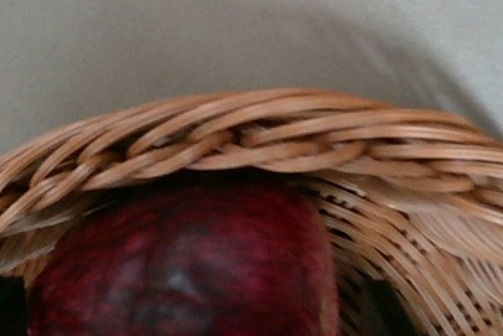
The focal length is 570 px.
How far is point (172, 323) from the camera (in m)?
0.12
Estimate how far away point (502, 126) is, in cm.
18.4
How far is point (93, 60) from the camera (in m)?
0.19
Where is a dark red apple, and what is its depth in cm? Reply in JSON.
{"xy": [181, 319], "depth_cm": 12.4}
